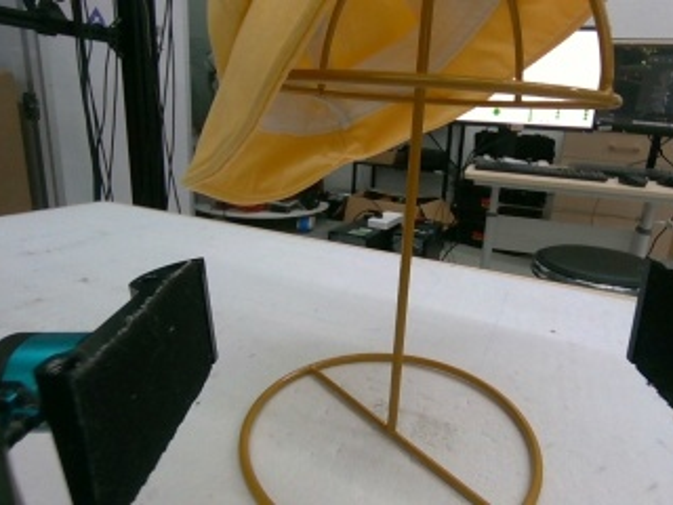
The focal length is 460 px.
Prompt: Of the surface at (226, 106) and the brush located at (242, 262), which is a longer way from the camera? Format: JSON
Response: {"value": null}

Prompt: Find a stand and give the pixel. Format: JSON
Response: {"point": [402, 316]}

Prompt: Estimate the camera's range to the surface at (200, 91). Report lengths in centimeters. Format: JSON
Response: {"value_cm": 311.0}

